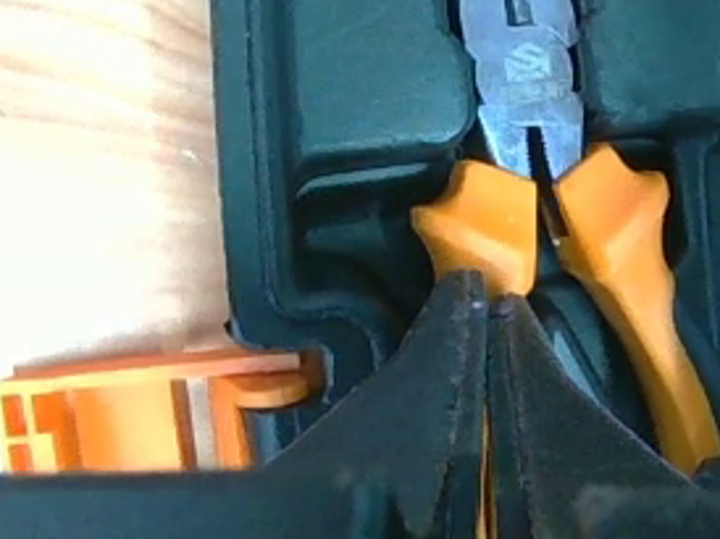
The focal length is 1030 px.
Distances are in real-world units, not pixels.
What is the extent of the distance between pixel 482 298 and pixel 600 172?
2.4 cm

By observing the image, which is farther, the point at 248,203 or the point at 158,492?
the point at 248,203

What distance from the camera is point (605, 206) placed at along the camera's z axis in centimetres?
14.0

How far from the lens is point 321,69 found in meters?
0.138

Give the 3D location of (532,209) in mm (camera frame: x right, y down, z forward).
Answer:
(24, -8, 139)

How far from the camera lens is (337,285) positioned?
14.1cm

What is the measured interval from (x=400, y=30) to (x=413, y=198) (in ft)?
0.076

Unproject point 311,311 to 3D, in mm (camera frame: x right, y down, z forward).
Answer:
(-6, 5, 137)

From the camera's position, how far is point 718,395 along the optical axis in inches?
5.80

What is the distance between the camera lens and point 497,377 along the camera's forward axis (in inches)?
4.25

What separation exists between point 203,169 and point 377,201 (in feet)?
0.094

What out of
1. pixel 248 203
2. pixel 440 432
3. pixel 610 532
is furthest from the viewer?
pixel 248 203

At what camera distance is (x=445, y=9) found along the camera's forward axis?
14.0cm

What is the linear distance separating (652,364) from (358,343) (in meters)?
0.042

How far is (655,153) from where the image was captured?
14.6 centimetres

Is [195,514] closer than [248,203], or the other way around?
[195,514]

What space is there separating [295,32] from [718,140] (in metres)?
0.065

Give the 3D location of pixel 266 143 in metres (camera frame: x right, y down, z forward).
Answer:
(-0.012, -0.016, 0.134)

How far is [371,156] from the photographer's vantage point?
0.138 metres

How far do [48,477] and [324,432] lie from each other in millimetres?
57

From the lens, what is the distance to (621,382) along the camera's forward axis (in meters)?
0.148

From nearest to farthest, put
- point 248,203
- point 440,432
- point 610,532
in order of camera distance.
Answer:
point 610,532 < point 440,432 < point 248,203
